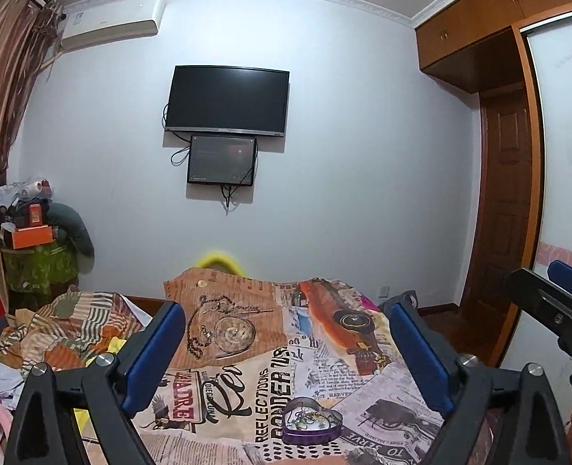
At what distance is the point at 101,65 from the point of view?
1.281 meters

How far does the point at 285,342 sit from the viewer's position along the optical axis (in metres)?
0.711

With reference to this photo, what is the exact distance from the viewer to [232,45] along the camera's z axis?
1442 mm

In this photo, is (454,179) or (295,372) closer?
(295,372)

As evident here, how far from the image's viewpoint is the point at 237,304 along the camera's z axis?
33.76 inches

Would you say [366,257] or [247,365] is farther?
[366,257]

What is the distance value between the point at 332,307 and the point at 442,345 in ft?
3.013

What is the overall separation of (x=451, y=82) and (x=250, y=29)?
1.706m

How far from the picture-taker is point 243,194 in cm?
163.1

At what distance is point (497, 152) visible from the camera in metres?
1.617

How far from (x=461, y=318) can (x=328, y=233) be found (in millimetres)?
1532

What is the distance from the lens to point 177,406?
0.379 metres

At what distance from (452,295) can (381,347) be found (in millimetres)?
1871

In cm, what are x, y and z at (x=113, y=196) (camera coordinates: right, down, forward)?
(-112.7, -23.4, 146.7)

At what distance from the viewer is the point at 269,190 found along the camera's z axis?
65.17 inches

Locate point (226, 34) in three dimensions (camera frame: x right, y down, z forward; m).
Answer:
(-0.407, -1.347, 1.416)

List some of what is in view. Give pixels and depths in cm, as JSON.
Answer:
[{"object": "purple heart-shaped tin", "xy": [312, 421], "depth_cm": 35.9}, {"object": "printed bedspread", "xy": [243, 389], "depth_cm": 48.2}]

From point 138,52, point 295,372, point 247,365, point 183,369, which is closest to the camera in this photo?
point 295,372
